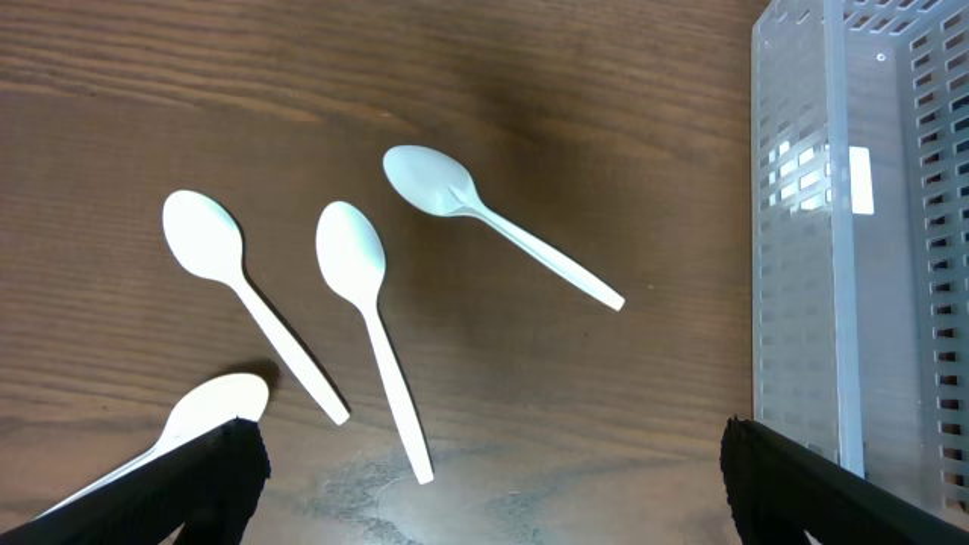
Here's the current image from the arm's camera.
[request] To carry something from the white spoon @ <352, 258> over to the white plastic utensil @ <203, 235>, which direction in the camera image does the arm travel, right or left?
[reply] left
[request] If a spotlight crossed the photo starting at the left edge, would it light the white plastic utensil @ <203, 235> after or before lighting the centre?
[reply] before
